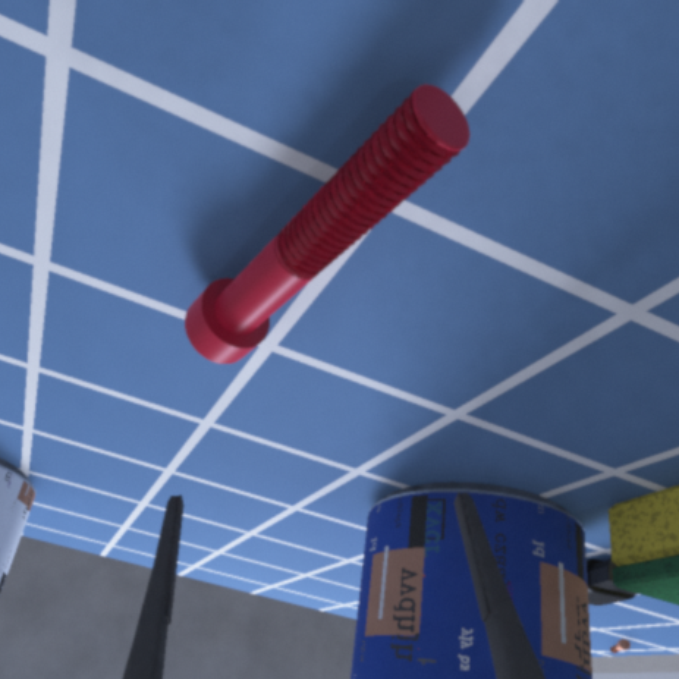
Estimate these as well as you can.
The bolt located at [621, 644] sideways from the fingers: how far?
Answer: Right: 19.2 cm
What is the distance that the fingertips are from the bolt located at [330, 223]?
Answer: ~6.8 cm
Quick check: fingertips to the bolt located at [621, 644], along the approach axis, how far?
Answer: ~6.3 cm
What distance lies between the can located at [442, 659] and the tips of the gripper?
Answer: ~7.0 cm
Should the end effector go left or right so it's aligned with the spot at [625, 559]?
Answer: Right
Does aligning the hand with the spot at [534, 574] involve moving right? Answer yes or no.
Answer: Yes
